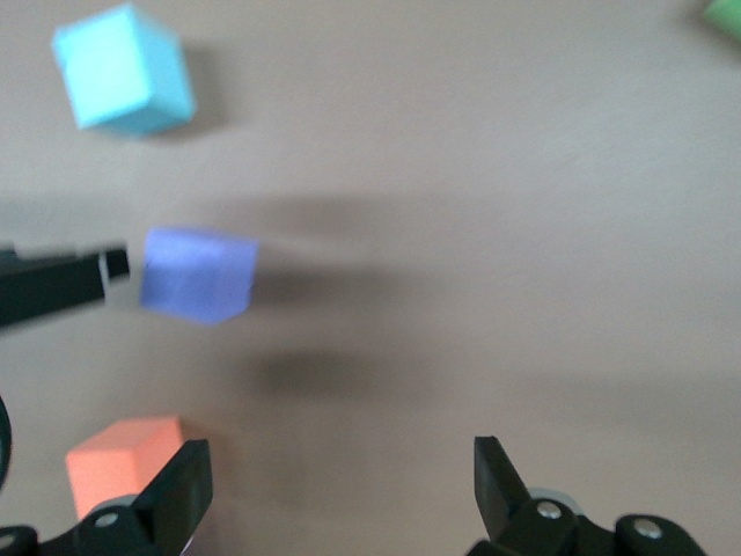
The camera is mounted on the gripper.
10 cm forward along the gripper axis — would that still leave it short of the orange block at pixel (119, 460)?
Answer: Yes.
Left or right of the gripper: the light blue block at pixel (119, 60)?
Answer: left
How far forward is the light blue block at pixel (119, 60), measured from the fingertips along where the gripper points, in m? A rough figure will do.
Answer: 0.16
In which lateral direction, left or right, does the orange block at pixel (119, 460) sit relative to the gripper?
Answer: left
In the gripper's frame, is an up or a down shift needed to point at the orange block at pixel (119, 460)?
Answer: down
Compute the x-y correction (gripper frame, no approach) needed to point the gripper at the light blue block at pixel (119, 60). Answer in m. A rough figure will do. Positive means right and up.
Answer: [-0.16, 0.19]
